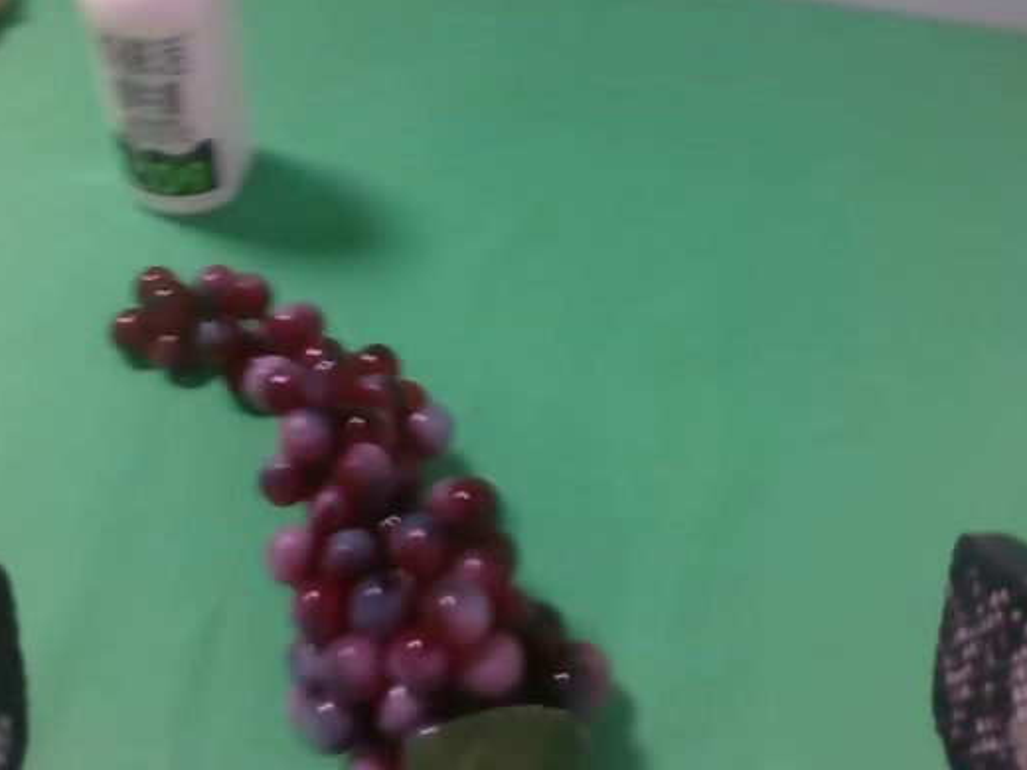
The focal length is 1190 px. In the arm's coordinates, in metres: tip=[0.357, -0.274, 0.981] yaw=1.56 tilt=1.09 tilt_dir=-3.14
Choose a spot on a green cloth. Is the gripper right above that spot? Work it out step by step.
Green cloth: pixel (715, 255)
Spot straight below the gripper: below the picture
Gap right in the picture ~ 0.114 m
Gap up in the picture ~ 0.294 m
Picture right, in the arm's axes = (cos(yaw), sin(yaw)) = (cos(1.56), sin(1.56)) = (0.011, 1.000)
Picture up, in the arm's axes = (-sin(yaw), cos(yaw)) = (-1.000, 0.011)
Move = gap right * picture right + gap up * picture up = 0.114 * (0.011, 1.000) + 0.294 * (-1.000, 0.011) = (-0.293, 0.117) m
Goal = tip + move = (0.357, -0.274) + (-0.293, 0.117) = (0.064, -0.157) m
Distance to move = sqrt((-0.293)**2 + 0.117**2) = 0.315 m
Lined up (within 0.02 m)? 0.315 >= 0.02, so no
